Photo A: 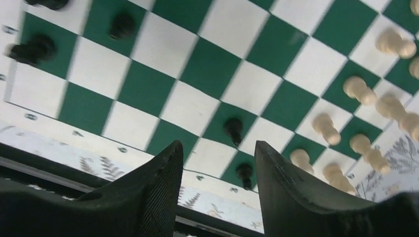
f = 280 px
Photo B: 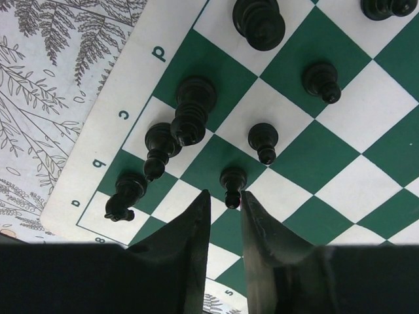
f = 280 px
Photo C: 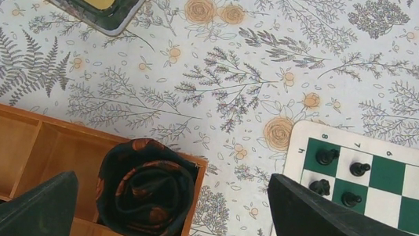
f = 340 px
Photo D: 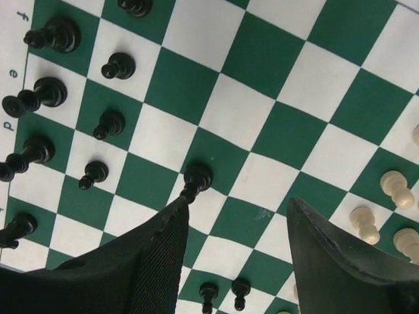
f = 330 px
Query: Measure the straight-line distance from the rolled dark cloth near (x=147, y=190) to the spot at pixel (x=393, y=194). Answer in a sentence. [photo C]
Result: The estimated distance from the spot at pixel (x=393, y=194) to the rolled dark cloth near (x=147, y=190) is 27.0 centimeters.
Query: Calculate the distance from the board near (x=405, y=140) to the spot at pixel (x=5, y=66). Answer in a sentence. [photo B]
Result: A straight line from the board near (x=405, y=140) to the spot at pixel (x=5, y=66) would be 20.4 centimeters long.
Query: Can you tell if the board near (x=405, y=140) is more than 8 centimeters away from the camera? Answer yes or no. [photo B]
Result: Yes.
